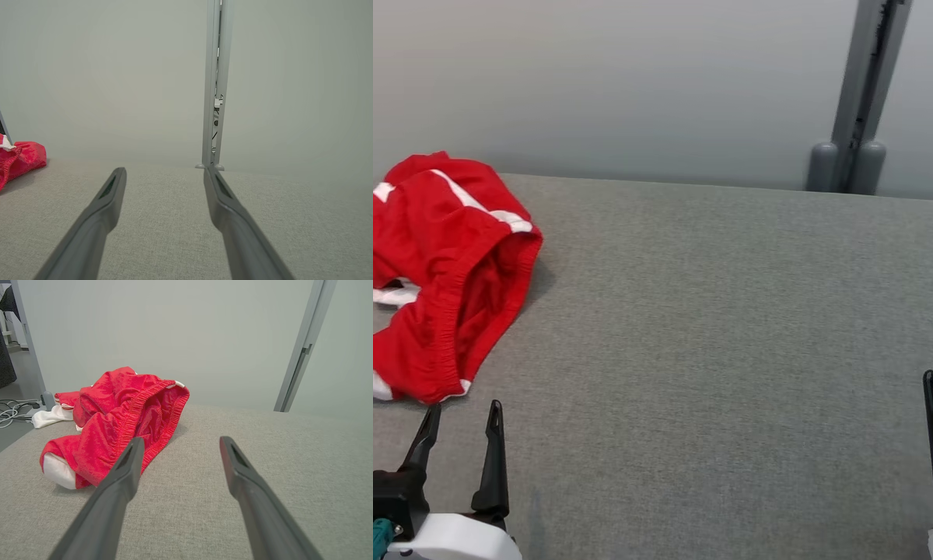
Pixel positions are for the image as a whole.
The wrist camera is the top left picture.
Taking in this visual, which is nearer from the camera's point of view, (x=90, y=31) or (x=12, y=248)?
(x=12, y=248)

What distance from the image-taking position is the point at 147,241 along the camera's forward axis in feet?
0.814

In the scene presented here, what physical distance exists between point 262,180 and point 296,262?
19.2 cm

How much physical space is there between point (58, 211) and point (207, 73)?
1.767 ft

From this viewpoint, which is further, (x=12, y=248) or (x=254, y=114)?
(x=254, y=114)

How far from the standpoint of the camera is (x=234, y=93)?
63.4 centimetres

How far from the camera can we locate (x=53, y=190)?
353 mm

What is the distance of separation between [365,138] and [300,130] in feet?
0.601

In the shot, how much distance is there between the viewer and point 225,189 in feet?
0.302

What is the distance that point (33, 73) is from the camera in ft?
2.250

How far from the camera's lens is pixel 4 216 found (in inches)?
11.00

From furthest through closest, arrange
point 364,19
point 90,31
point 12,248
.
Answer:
point 90,31
point 364,19
point 12,248

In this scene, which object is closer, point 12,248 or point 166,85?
point 12,248

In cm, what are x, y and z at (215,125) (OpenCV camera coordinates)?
(9.6, -5.1, 69.4)

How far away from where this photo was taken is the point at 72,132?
2.518 ft

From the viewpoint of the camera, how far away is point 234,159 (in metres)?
0.721

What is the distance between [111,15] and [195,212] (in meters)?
0.629

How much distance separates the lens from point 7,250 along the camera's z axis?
223mm

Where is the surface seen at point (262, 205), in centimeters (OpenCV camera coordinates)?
(12.2, 10.7, 33.3)

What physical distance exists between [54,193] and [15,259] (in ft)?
0.485

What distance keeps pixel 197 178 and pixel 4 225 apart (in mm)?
348

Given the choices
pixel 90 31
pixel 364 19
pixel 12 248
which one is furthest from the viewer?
pixel 90 31

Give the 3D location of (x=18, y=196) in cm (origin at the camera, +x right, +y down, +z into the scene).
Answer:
(-32.7, 11.0, 33.1)
